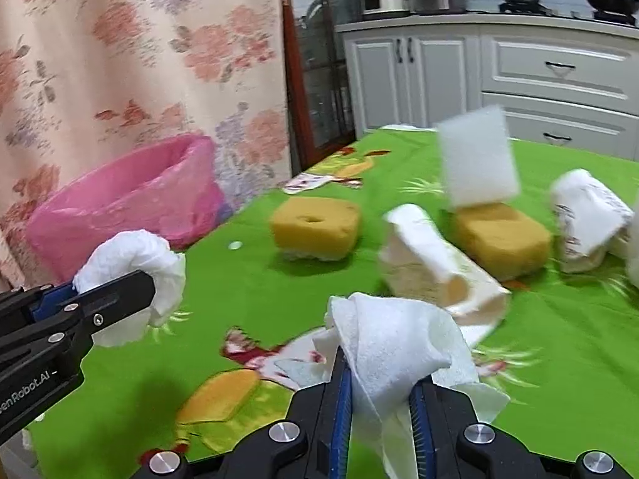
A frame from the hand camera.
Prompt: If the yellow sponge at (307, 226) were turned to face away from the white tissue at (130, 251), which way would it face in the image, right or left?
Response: right

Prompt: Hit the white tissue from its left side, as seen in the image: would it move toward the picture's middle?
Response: yes

